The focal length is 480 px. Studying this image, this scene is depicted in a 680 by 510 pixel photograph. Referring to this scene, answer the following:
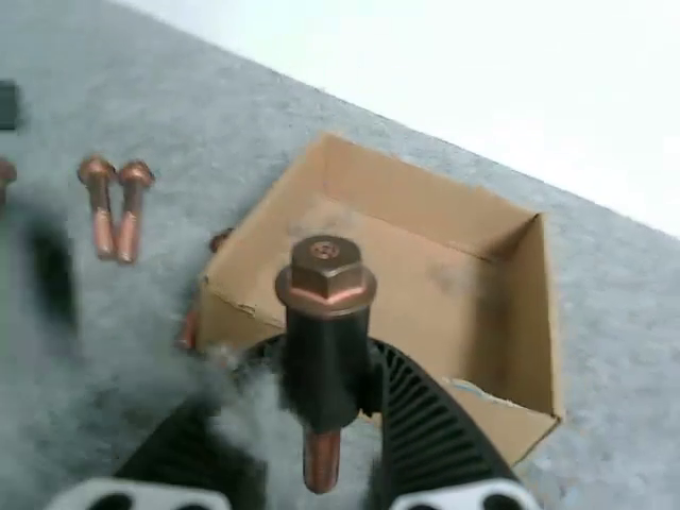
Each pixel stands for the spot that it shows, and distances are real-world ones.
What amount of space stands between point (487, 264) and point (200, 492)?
29.0 centimetres

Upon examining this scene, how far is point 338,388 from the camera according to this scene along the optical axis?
0.11m

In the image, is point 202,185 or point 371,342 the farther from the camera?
point 202,185

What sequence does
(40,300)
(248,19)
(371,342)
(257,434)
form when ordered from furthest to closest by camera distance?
1. (248,19)
2. (40,300)
3. (371,342)
4. (257,434)

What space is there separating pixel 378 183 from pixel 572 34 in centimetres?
20.5

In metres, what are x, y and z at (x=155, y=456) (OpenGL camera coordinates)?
(-0.033, -0.033, -0.079)

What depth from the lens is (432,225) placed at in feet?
1.14

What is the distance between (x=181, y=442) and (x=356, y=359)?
1.58 inches

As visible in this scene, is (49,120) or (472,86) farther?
(472,86)

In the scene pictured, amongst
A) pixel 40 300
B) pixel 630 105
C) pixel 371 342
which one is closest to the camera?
pixel 371 342

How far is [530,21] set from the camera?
38.4cm

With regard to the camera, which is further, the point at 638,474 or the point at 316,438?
the point at 638,474

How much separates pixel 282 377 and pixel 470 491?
0.05 metres

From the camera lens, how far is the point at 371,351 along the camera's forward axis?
0.12 m

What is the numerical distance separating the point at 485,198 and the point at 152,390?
235 millimetres

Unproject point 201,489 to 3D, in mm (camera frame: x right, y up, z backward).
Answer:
(-24, -37, -77)

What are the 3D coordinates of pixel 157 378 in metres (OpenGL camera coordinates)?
(-0.090, -0.057, -0.221)

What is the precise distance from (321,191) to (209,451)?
26.7 cm

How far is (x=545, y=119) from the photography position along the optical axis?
422 millimetres

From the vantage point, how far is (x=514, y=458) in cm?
21.5

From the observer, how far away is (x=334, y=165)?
12.77 inches

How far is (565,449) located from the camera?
0.24 metres

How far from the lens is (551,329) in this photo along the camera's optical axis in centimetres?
22.6
